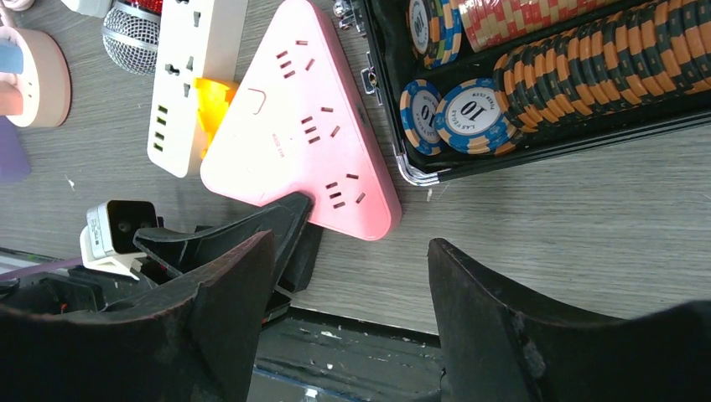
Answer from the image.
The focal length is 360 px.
- Suppose a robot must pull the white power strip seen at 193,75, not push it, so it lines up with the image centre. Which side of the white power strip seen at 193,75 should the gripper hold, right or left?
- Right.
- Nudging the white power strip seen at 193,75 sideways with fingers on its right side in the camera's view: away from the gripper or toward the gripper?
- Away from the gripper.
